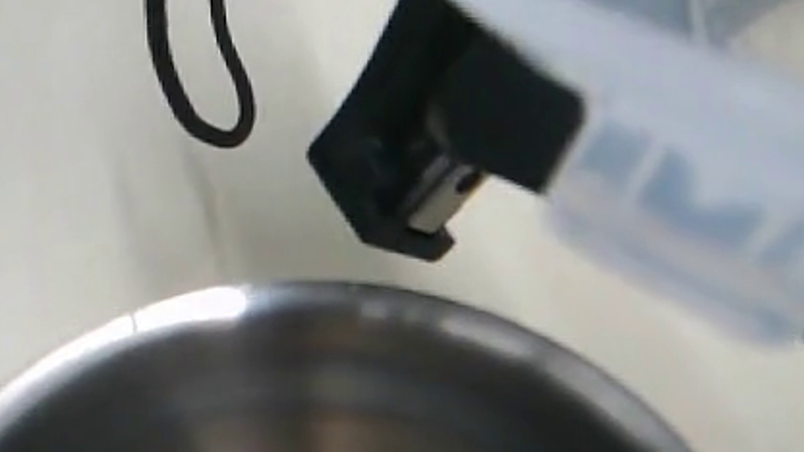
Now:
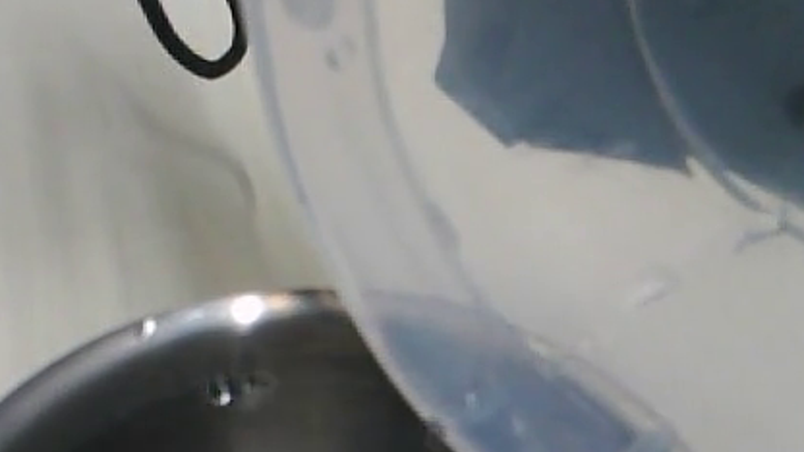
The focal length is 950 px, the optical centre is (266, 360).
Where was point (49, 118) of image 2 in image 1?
[197, 180]
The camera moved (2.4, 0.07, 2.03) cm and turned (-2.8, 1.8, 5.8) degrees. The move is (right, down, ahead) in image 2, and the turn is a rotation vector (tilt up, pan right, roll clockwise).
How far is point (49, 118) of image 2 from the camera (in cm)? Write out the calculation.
In image 1: (197, 180)
Lens distortion: small
With the camera's turn undone = (197, 180) rotated by (2.8, -1.8, -5.8) degrees = (146, 140)
Disparity in x = 146 - 49 = 97 px
Pixels from centre = 146 - 266 = -120 px
Depth = (focal length × move right - pixels from centre × move ahead) / disparity = (950 × 2.4 - (-120) × 2.03) / 97 = (2280 - (-243.6)) / 97 = 2523.6 / 97 = 26.0 cm
